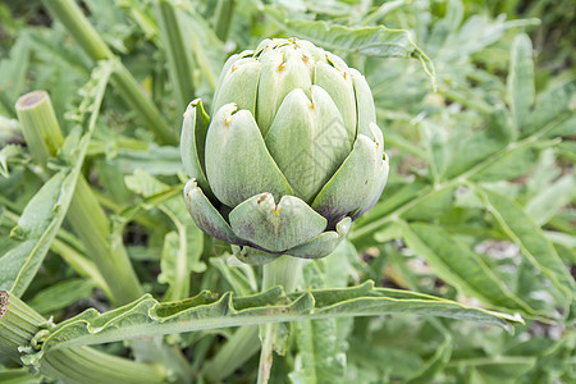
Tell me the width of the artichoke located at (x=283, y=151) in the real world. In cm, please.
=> roughly 9.8 centimeters
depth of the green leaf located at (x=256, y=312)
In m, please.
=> 0.397 meters or so.
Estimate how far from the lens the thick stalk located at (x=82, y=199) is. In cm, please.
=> I'd estimate 47.5 centimeters.
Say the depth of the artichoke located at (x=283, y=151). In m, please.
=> I'd say 0.349 meters.
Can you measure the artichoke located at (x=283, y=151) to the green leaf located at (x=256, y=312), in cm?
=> Just about 9.1 centimeters.
